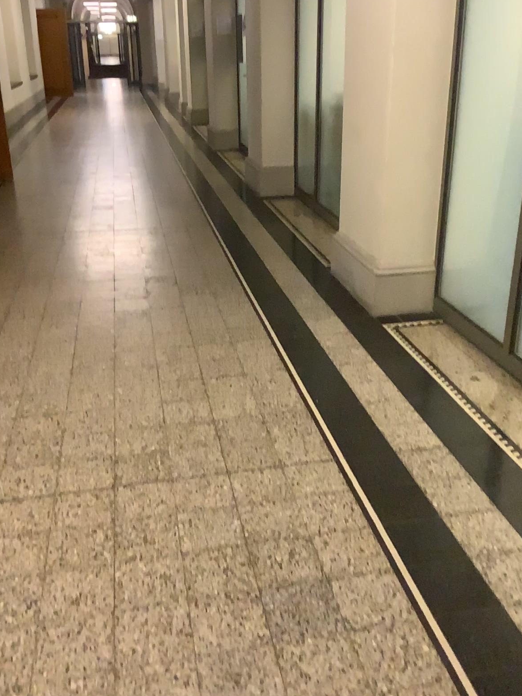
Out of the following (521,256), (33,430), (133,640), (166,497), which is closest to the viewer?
(133,640)

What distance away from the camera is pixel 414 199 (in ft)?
12.7

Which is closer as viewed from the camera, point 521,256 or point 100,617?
point 100,617

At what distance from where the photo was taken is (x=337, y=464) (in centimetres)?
265

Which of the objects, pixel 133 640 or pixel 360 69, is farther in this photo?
pixel 360 69

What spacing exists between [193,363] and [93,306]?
1.05m

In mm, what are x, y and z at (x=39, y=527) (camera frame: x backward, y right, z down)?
(-2326, -716, 582)

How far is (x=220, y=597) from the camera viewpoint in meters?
2.02

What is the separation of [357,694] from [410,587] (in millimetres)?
403

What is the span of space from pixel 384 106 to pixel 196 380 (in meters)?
1.72

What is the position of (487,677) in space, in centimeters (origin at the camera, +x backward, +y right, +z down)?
(-175, 56, 81)

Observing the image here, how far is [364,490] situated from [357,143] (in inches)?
84.4

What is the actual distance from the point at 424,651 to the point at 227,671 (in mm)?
506

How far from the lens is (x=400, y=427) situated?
2894 mm

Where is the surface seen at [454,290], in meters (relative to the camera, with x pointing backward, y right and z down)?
(-3.86, 1.05, -0.31)

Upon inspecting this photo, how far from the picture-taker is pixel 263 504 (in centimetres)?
243

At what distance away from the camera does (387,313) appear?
4010 millimetres

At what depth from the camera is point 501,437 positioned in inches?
110

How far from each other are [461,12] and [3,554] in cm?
322

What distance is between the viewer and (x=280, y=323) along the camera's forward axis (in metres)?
3.96

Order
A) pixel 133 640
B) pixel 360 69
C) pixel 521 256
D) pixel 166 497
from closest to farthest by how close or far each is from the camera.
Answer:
pixel 133 640 → pixel 166 497 → pixel 521 256 → pixel 360 69

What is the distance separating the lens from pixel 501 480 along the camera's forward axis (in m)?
2.53

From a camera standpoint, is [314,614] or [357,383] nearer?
[314,614]
